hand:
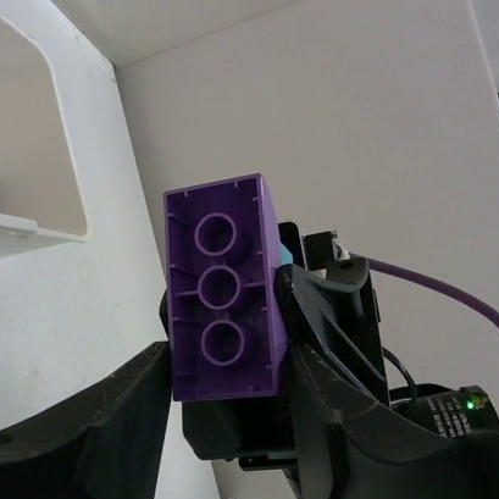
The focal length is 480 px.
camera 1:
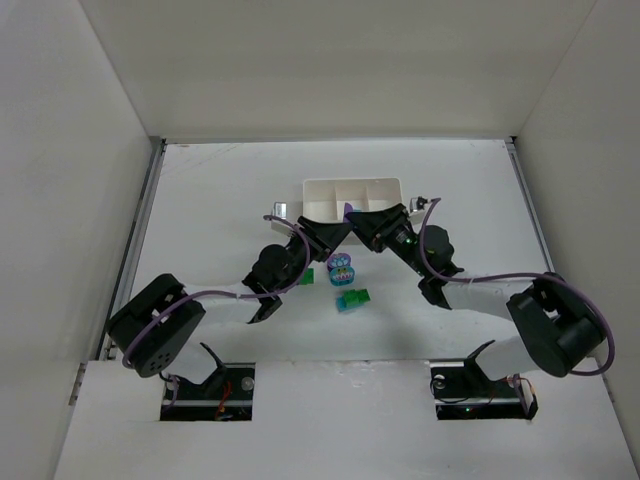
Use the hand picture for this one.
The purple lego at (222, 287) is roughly 32 millimeters across.
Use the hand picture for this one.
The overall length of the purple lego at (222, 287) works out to 65 millimeters.
